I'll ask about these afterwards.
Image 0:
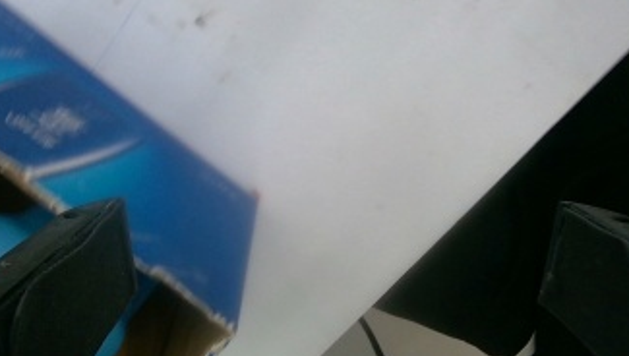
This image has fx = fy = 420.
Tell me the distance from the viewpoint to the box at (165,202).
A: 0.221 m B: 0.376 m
A
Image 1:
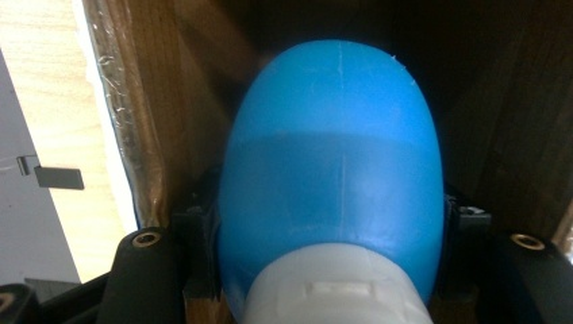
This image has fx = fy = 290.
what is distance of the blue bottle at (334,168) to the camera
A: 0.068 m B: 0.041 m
A
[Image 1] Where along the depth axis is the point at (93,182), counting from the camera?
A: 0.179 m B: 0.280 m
B
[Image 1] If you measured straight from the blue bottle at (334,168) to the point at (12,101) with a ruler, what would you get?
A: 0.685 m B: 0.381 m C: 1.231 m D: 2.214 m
C
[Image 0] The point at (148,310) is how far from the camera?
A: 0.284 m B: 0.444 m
A
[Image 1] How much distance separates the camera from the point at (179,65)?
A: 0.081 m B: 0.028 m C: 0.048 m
A
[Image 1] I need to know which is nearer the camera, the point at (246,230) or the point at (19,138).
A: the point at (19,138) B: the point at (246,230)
B
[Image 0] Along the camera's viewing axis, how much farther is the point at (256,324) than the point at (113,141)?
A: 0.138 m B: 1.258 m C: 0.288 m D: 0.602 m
A
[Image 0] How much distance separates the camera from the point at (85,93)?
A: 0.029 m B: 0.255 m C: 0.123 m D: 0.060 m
B
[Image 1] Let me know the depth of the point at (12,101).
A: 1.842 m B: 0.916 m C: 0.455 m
B
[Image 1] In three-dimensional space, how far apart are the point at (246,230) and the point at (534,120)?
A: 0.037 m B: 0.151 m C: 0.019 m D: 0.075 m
D
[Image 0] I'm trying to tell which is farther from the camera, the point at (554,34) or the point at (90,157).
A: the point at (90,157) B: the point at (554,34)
B
